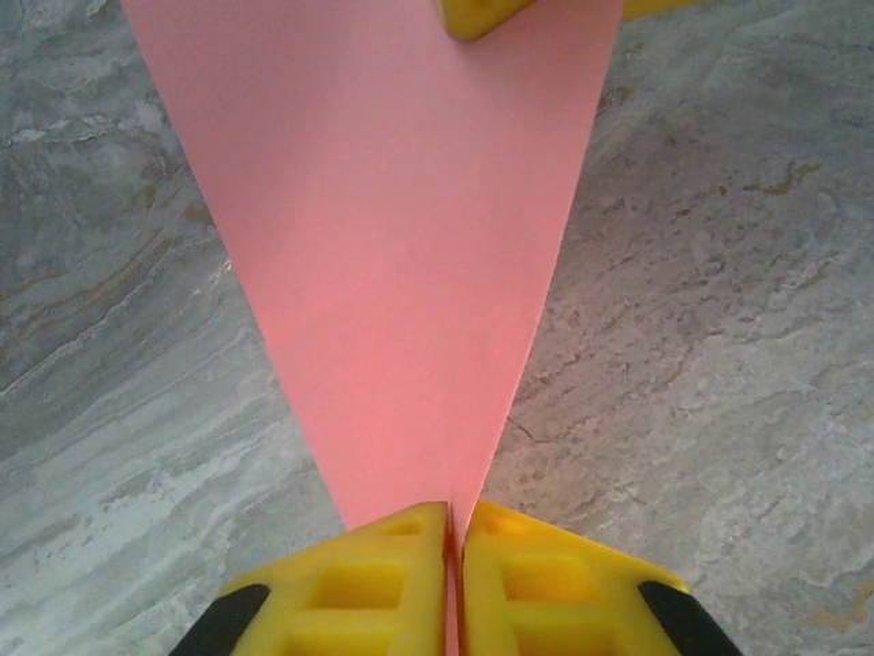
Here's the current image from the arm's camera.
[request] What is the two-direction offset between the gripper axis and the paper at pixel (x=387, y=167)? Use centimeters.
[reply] 1.5 cm to the left, 5.2 cm up
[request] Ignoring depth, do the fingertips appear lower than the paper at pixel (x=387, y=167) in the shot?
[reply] Yes
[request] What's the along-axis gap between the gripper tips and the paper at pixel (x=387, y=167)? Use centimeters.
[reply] Around 5.7 cm
